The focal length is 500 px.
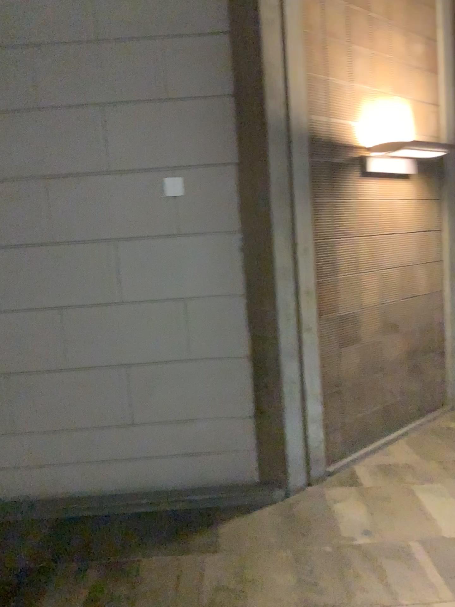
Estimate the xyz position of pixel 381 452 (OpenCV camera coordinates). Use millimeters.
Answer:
(1120, 1127, 3641)

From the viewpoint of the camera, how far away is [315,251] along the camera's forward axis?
10.7 feet

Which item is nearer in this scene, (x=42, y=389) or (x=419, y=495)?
(x=419, y=495)

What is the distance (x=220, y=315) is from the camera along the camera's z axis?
319cm

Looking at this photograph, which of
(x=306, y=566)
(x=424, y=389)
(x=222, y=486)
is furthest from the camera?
(x=424, y=389)

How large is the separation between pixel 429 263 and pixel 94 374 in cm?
288

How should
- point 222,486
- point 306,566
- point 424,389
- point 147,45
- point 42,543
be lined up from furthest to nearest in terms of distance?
point 424,389, point 222,486, point 147,45, point 42,543, point 306,566

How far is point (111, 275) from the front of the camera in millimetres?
3156

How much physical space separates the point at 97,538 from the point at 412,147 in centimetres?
335

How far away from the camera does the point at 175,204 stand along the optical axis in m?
3.11

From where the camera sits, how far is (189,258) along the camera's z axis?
315 cm

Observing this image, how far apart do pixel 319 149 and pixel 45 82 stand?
1.74m

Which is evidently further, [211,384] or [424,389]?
[424,389]

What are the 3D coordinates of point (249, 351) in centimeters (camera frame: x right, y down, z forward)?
(14, 34, 319)

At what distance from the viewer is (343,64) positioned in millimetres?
3393

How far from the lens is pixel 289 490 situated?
3.13 metres

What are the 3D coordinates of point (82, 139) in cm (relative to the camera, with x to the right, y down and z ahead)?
(-87, -95, 307)

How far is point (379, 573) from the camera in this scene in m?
2.35

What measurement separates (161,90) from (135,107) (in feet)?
0.61

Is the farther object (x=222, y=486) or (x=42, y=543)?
(x=222, y=486)

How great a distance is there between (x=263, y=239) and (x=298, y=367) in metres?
0.84

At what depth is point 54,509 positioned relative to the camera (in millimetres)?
3057

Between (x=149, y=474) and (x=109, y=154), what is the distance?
6.71ft
